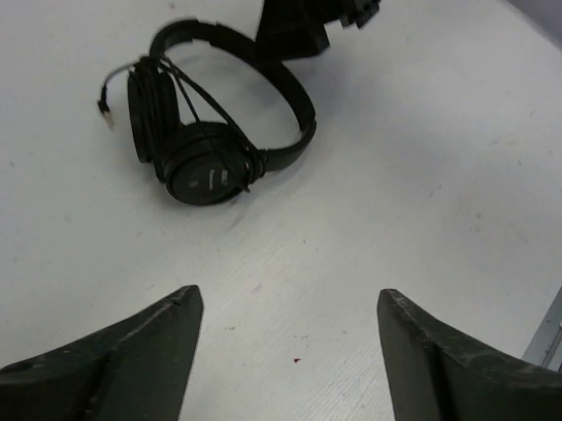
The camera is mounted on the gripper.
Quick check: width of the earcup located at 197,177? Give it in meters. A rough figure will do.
0.06 m
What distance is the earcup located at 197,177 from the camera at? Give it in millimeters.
299 mm
